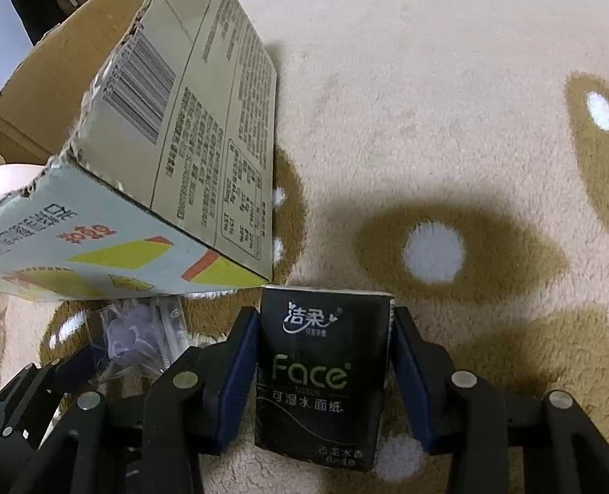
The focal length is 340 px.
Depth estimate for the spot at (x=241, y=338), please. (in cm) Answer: I'd say 10 centimeters.
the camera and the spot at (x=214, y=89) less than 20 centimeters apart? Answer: yes
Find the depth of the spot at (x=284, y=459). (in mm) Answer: Around 125 millimeters.
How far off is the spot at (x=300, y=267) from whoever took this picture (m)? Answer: Roughly 0.15 meters from the viewpoint.
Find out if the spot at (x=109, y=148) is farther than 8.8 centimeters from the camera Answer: no
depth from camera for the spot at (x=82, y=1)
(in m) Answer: The spot at (x=82, y=1) sits about 0.61 meters away.
